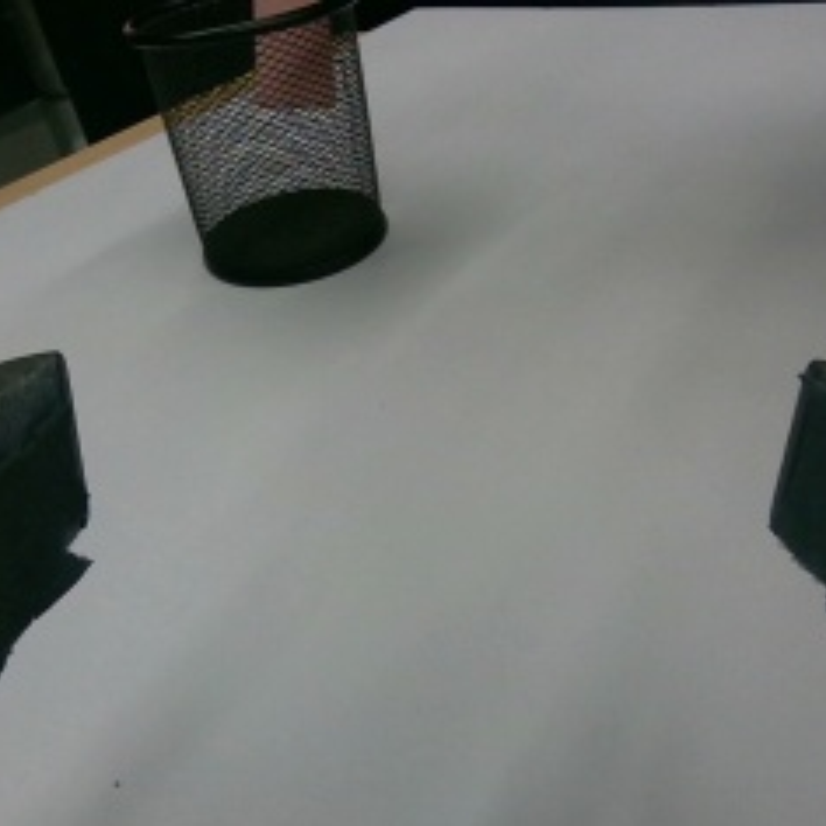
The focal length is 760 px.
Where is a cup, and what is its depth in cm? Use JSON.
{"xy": [278, 148], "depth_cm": 28.5}
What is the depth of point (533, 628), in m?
0.170
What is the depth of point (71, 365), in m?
0.291
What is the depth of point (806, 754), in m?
0.140
